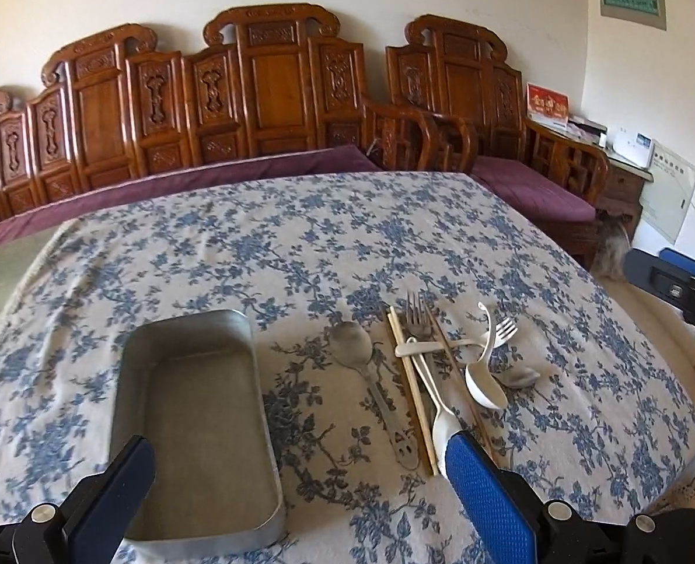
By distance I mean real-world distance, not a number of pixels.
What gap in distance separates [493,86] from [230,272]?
156.1 centimetres

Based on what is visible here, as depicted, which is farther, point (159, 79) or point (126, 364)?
point (159, 79)

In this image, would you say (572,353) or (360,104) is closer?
(572,353)

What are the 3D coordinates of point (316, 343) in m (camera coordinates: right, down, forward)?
(-0.032, 0.063, 0.364)

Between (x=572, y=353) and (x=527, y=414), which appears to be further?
(x=572, y=353)

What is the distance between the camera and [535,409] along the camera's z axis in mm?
308

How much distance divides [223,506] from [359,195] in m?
0.60

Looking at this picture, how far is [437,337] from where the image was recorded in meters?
0.38

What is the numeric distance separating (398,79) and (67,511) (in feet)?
5.20

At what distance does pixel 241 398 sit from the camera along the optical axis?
30.0cm

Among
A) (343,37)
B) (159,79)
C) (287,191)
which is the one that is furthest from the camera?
(343,37)

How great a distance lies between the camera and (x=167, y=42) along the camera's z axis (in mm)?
1055

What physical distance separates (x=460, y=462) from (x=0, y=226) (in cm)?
172.7

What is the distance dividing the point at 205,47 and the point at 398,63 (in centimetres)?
76.5

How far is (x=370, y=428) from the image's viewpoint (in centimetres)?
28.6

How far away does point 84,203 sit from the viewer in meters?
1.01

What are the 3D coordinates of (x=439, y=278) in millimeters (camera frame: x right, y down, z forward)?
(124, -7, 474)

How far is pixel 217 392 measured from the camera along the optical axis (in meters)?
0.30

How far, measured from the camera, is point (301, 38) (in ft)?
3.81

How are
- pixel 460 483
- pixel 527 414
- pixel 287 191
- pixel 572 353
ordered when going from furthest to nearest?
pixel 287 191, pixel 572 353, pixel 527 414, pixel 460 483

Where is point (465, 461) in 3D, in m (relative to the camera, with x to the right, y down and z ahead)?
(0.038, 0.053, 0.096)

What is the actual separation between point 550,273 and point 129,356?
0.58 meters

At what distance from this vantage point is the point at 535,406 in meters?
0.31
